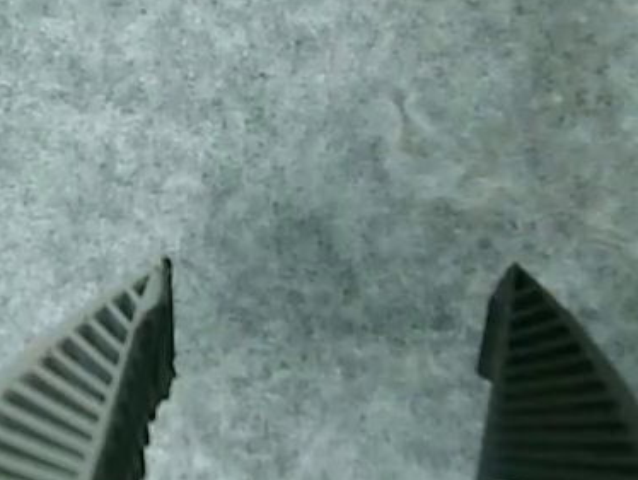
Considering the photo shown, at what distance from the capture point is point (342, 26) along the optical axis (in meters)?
0.145

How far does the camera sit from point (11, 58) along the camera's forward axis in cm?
14.2

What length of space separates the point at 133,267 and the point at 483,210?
6.7cm

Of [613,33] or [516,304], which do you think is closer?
[516,304]

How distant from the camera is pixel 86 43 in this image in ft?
0.468

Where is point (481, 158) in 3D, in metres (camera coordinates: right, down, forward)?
(0.031, -0.016, 0.148)

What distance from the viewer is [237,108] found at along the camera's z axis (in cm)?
14.5

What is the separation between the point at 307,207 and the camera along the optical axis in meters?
0.147

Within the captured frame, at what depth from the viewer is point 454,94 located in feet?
0.482

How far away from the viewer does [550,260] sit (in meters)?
0.150

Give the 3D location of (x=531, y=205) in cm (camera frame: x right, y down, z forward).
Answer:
(4.0, -0.7, 14.9)

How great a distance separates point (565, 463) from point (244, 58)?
3.55 inches

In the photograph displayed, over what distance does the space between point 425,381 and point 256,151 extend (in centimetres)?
5.4

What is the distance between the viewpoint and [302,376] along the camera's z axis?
0.490 ft

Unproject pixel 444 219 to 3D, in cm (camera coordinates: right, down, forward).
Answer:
(2.4, -0.4, 14.8)

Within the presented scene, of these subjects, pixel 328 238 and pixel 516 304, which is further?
pixel 328 238

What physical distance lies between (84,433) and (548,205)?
3.79 inches

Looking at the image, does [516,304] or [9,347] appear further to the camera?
[9,347]

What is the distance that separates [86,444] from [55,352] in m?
0.017

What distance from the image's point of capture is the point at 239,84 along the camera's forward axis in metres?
0.145

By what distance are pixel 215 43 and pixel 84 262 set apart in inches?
1.93
